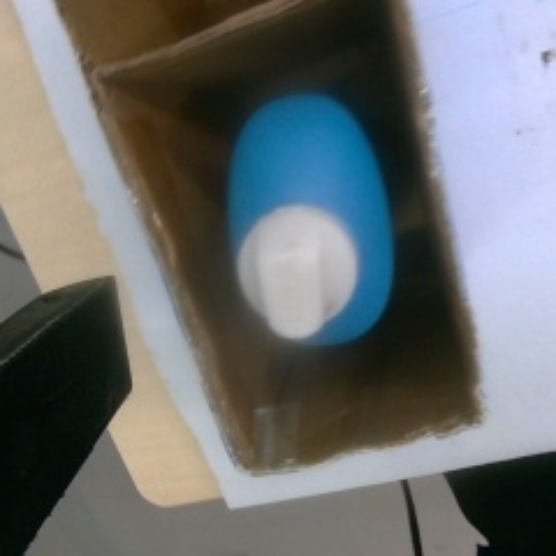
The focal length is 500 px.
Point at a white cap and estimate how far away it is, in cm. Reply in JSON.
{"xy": [295, 260], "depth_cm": 12.8}
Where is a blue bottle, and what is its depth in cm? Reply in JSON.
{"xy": [309, 211], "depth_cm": 13.5}
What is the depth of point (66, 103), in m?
0.335
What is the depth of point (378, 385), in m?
0.226
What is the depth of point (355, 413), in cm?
21.3
